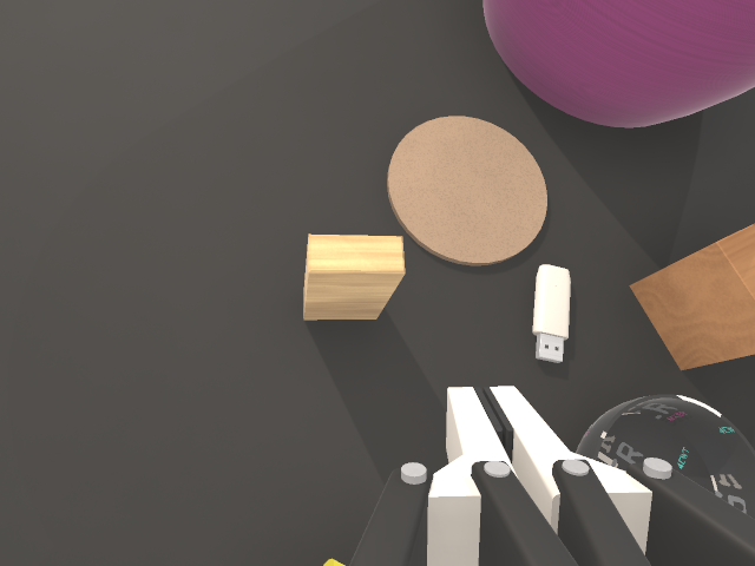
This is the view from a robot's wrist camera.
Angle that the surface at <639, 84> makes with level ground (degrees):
77
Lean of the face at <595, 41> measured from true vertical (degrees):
8
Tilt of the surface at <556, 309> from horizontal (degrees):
0
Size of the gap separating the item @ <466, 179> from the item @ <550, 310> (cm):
1.2
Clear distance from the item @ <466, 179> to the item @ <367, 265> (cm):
3.4
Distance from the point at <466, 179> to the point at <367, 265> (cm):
11.7
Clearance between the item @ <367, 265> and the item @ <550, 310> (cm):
7.7
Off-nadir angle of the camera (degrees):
21
